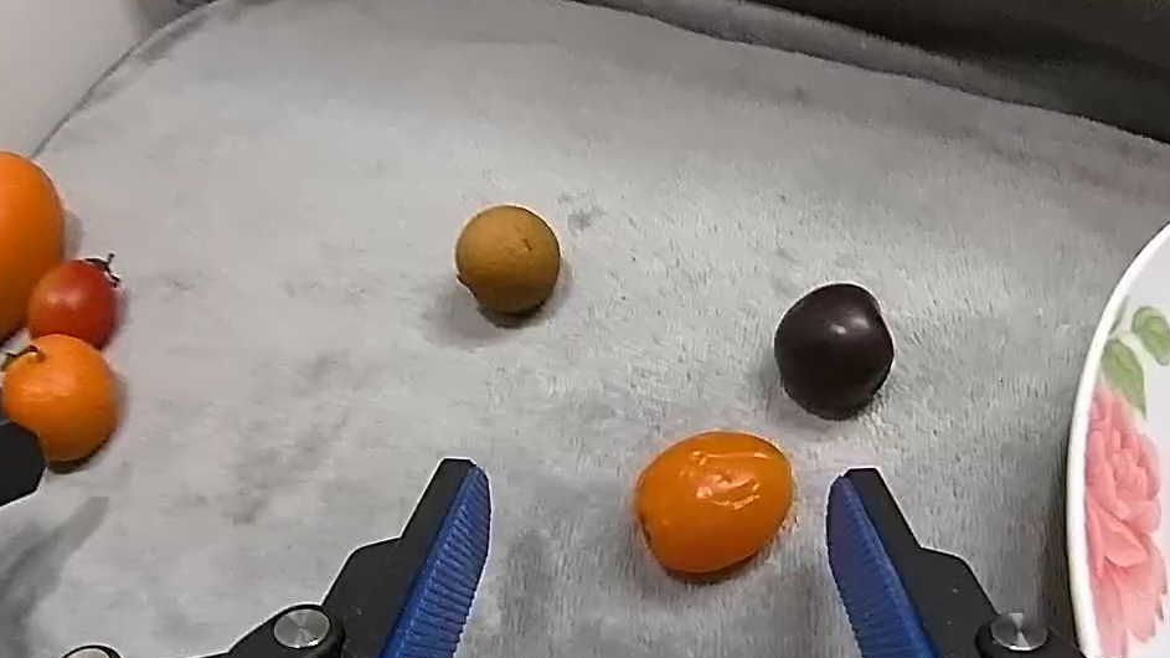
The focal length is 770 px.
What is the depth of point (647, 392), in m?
0.160
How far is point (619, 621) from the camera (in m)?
0.129
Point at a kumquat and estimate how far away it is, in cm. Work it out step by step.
Location: (715, 504)
Opposite edges: (647, 551), (781, 450)
Span in pixels = √((781 - 647)² + (551 - 450)²) = 168 px
Actual span ≈ 2.9 cm
Distance = focal length × actual span / span in pixels = 770 × 2.9 / 168 = 13.3 cm
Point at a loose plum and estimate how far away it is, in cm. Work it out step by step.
Location: (833, 347)
Opposite edges: (809, 293), (858, 413)
Span in pixels = √((858 - 809)² + (413 - 293)²) = 130 px
Actual span ≈ 2.6 cm
Distance = focal length × actual span / span in pixels = 770 × 2.6 / 130 = 15.4 cm
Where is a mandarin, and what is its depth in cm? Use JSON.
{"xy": [60, 396], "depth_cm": 15.7}
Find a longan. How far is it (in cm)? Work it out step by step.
Location: (506, 260)
Opposite edges: (475, 215), (544, 305)
Span in pixels = √((544 - 475)² + (305 - 215)²) = 113 px
Actual span ≈ 2.6 cm
Distance = focal length × actual span / span in pixels = 770 × 2.6 / 113 = 17.7 cm
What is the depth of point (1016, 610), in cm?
11.8
